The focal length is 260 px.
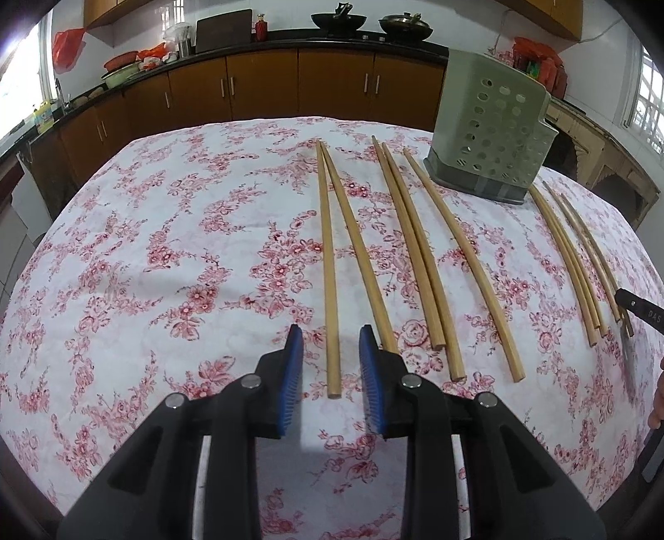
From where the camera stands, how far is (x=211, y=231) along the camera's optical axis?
17.7 centimetres

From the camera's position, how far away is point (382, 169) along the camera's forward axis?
0.800 ft

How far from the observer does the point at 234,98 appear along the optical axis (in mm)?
1095

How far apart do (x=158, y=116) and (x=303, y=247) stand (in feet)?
5.496

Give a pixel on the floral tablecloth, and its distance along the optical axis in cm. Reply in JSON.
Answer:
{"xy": [166, 270], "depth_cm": 15.1}

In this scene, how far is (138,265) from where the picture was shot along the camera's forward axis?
152 mm

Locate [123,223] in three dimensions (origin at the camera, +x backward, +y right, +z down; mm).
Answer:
(-182, -199, -45)

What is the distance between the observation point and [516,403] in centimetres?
10.6

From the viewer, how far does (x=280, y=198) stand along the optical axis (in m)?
0.205

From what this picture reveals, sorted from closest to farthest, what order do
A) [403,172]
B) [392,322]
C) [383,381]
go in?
[383,381]
[392,322]
[403,172]

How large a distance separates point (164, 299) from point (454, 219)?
0.741 feet

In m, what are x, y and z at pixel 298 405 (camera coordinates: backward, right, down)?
(-0.108, -0.016, 0.064)

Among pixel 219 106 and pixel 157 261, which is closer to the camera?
pixel 157 261

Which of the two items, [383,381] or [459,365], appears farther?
[459,365]

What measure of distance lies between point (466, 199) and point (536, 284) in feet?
0.362

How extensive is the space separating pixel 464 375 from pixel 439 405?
6.6cm

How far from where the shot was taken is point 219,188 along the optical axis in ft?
0.704

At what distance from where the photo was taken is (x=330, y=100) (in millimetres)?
1144

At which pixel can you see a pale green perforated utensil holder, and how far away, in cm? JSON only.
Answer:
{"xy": [491, 137], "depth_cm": 18.4}
